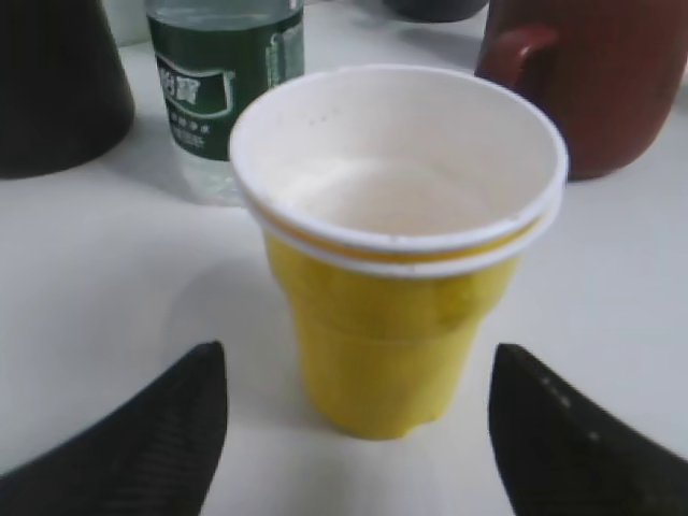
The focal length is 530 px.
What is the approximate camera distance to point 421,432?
0.151m

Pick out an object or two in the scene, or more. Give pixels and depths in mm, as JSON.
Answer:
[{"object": "cup", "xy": [355, 367], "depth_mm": 124}]

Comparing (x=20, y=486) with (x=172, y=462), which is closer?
(x=20, y=486)

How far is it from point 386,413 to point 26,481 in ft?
0.291

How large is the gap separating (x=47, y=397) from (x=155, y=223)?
0.083 meters

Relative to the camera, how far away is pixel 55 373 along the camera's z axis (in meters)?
0.163

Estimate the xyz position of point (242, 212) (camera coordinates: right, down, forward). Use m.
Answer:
(-0.043, -0.012, 0.225)

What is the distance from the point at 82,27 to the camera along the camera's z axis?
0.233 metres

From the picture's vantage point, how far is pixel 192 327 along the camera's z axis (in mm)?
178

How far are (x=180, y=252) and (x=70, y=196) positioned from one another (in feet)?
0.216

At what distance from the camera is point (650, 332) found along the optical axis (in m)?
0.178

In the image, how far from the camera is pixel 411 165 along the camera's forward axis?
149mm

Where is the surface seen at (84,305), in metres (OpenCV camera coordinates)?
(-0.090, 0.023, 0.185)

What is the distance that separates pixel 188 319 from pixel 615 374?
0.453 ft

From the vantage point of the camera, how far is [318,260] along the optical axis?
9.7 cm

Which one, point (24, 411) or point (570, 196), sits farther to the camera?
point (570, 196)

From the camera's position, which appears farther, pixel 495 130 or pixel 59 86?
pixel 59 86

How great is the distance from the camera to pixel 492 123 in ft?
0.436
